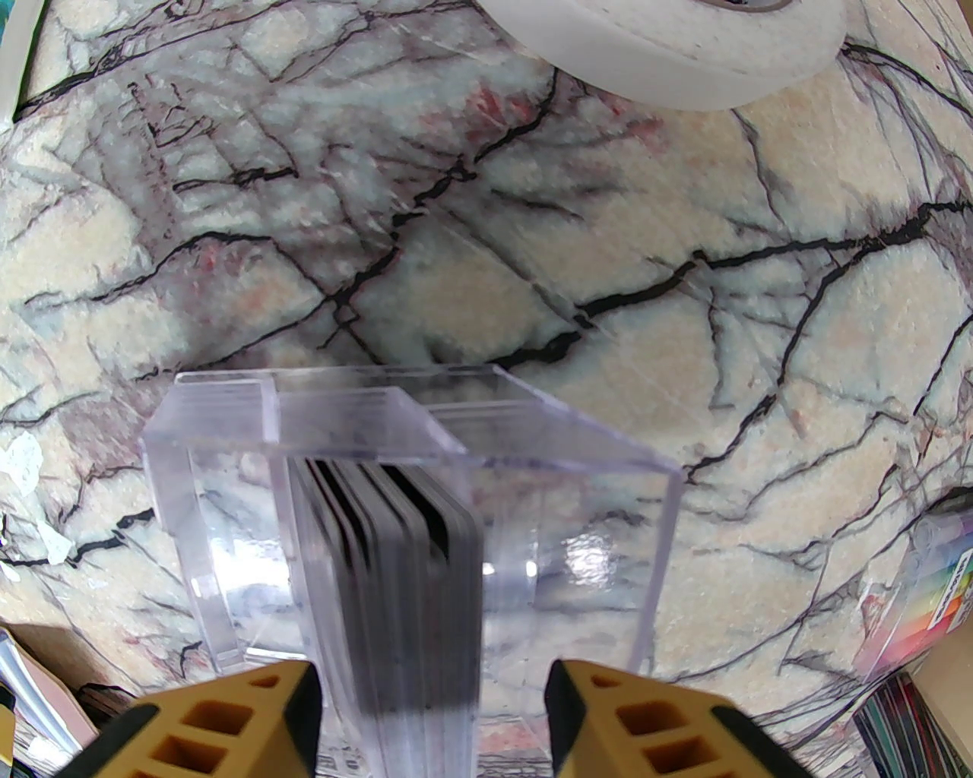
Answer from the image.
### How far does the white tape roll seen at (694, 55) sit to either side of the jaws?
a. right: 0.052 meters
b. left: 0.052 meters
a

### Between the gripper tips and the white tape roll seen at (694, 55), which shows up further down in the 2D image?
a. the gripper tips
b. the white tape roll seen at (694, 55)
a

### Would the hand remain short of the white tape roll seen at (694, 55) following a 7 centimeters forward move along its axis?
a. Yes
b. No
b

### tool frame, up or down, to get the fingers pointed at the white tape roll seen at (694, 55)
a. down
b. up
b

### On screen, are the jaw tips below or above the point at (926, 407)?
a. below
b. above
a

